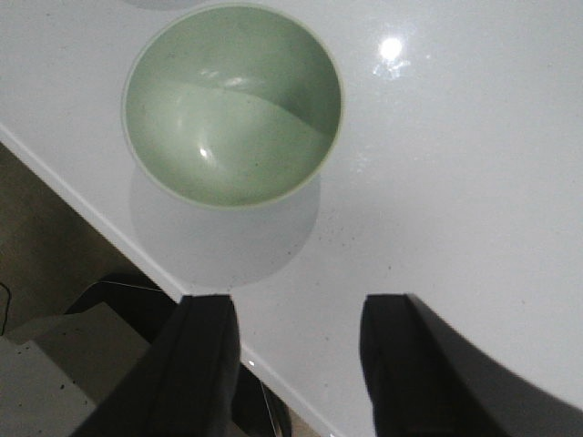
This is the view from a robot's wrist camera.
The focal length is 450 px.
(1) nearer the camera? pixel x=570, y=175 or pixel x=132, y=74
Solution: Pixel x=132, y=74
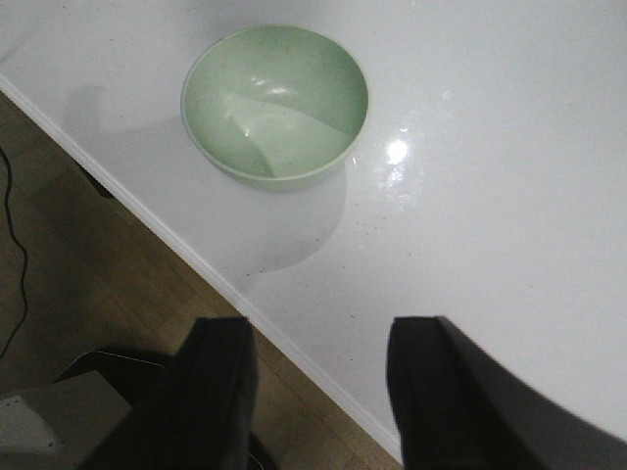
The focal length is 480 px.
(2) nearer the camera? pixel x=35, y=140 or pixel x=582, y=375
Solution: Pixel x=582, y=375
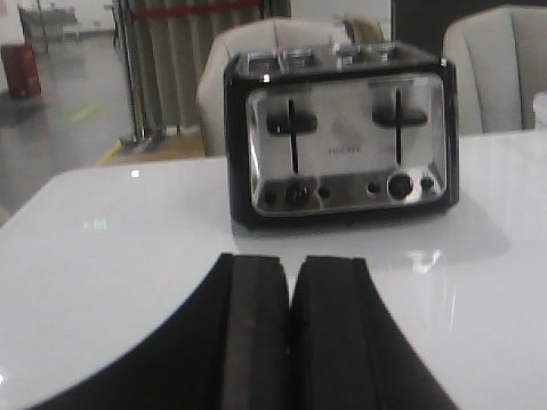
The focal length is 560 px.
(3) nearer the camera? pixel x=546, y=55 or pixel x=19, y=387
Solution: Pixel x=19, y=387
